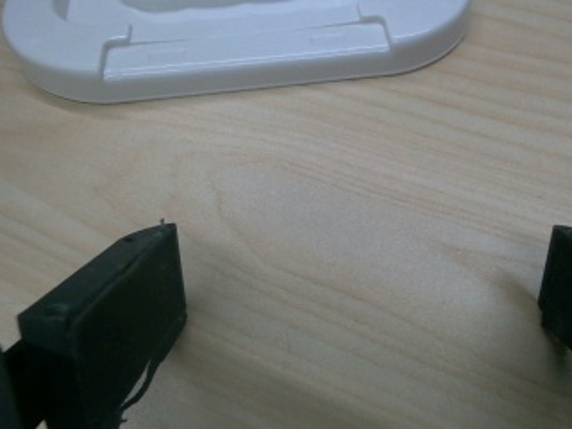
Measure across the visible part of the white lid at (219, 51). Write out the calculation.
Real size ~ 14.4 cm
Edges: (15, 51), (449, 51)
Apparent size = 449 - 15 = 434 px
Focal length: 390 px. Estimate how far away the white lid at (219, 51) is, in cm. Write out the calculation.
Distance from the camera = focal length * real size / apparent size = 390 * 14.4 / 434 = 12.9 cm
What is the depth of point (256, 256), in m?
0.104
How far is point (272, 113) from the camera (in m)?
0.127
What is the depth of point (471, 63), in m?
0.138
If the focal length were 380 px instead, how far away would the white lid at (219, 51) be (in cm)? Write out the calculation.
Distance from the camera = focal length * real size / apparent size = 380 * 14.4 / 434 = 12.6 cm
